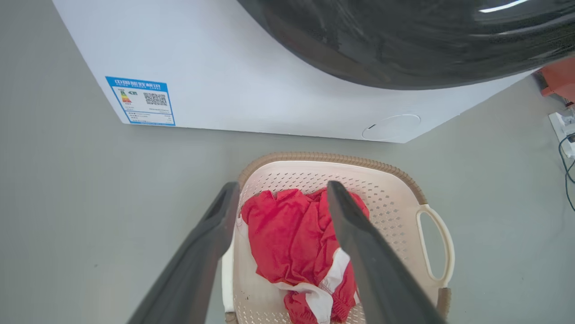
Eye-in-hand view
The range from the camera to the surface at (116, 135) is thirty-seven centimetres.
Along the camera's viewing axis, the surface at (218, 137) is forty-two centimetres out.
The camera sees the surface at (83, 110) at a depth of thirty-seven centimetres.
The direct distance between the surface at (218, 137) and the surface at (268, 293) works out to twenty-eight centimetres.
